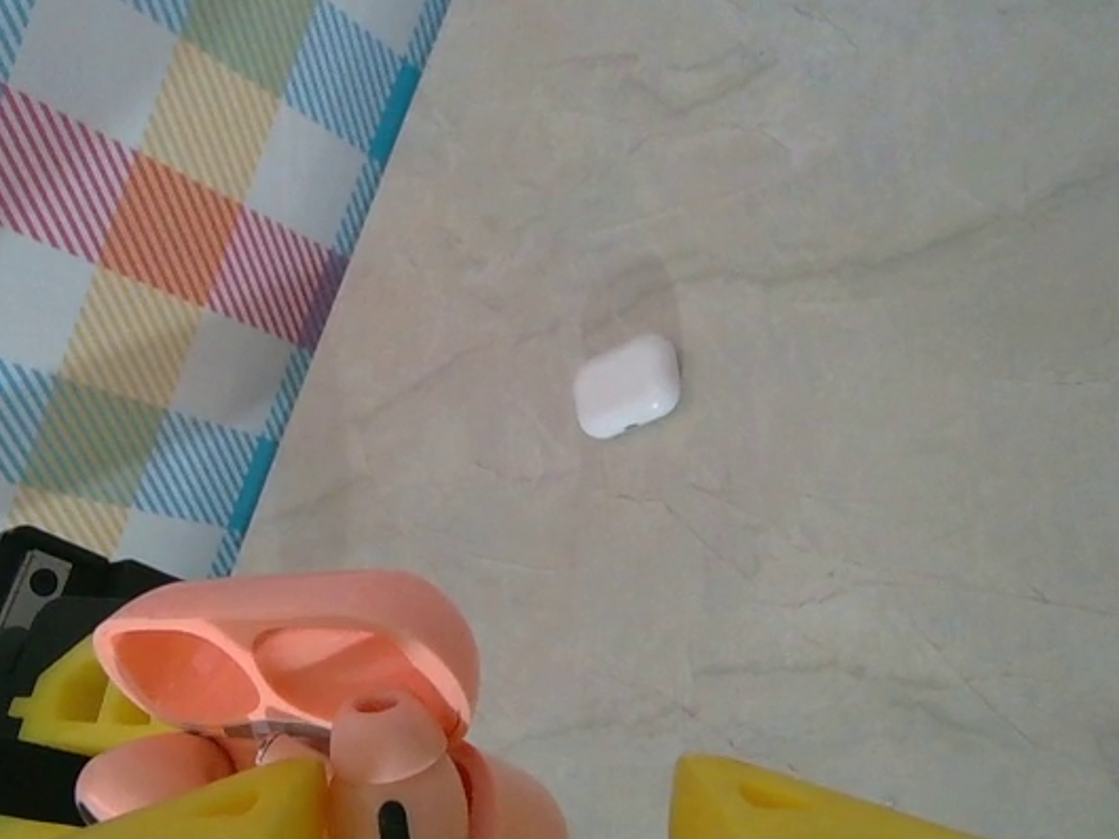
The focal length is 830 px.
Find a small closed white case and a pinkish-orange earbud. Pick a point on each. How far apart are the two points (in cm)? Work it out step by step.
Small closed white case: pixel (629, 385), depth ~ 41.9 cm
Pinkish-orange earbud: pixel (386, 810), depth ~ 9.3 cm
Gap in the image plane ~ 12.1 cm
Depth gap = 41.9 - 9.3 = 32.6 cm
Distance = sqrt(gap in the image plane**2 + depth gap**2) = sqrt(12.1**2 + 32.6**2) = 34.8 cm
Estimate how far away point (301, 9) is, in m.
0.644
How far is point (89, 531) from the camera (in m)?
0.659
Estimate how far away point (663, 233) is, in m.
0.450
